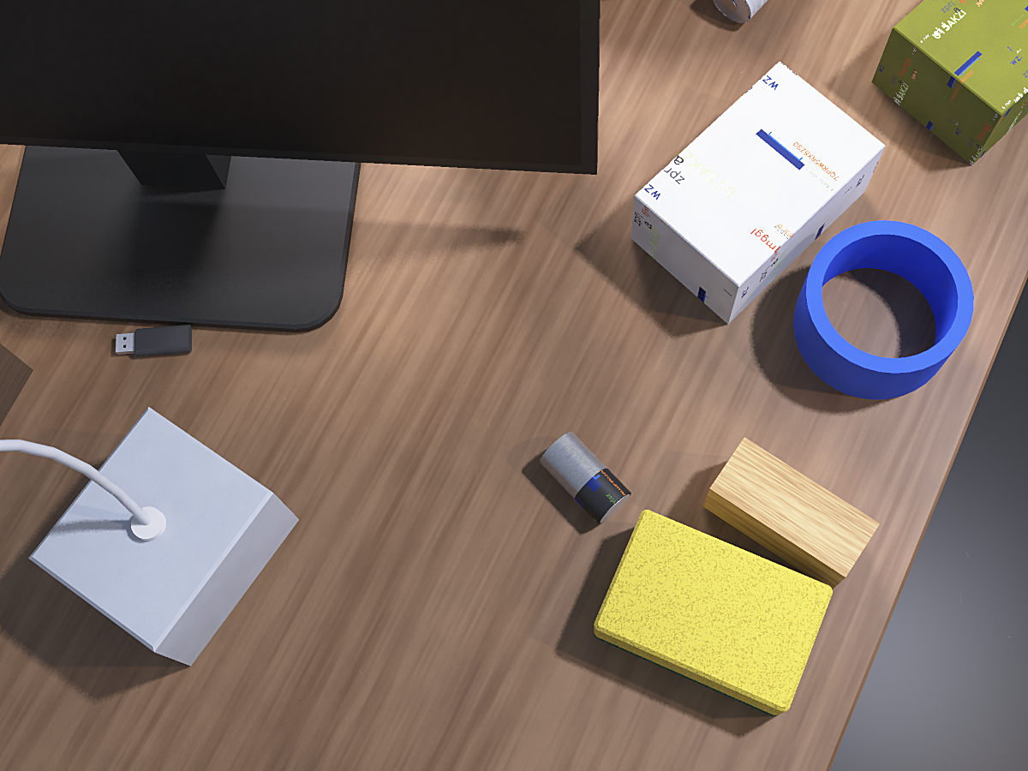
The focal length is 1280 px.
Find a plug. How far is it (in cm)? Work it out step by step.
Pixel: (155, 341)
Edge pixels: (116, 344), (191, 338)
Span in pixels = sqrt((191 - 116)^2 + (344 - 338)^2) = 75 px
True span ≈ 4.7 cm
Depth = focal length * true span / span in pixels = 1280 * 4.7 / 75 = 80.2 cm
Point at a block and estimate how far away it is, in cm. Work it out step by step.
Pixel: (790, 514)
Edge pixels: (721, 471), (857, 558)
Span in pixels = sqrt((857 - 721)^2 + (558 - 471)^2) = 161 px
True span ≈ 8.5 cm
Depth = focal length * true span / span in pixels = 1280 * 8.5 / 161 = 67.6 cm
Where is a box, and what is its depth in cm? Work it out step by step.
Pixel: (754, 191)
Edge pixels: (669, 271), (838, 107)
Span in pixels = sqrt((838 - 669)^2 + (271 - 107)^2) = 235 px
True span ≈ 13.6 cm
Depth = focal length * true span / span in pixels = 1280 * 13.6 / 235 = 74.1 cm
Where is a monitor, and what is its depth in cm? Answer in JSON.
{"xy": [259, 100], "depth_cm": 68.6}
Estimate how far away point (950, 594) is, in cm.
161.2
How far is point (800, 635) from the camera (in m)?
0.680
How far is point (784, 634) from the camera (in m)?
0.681
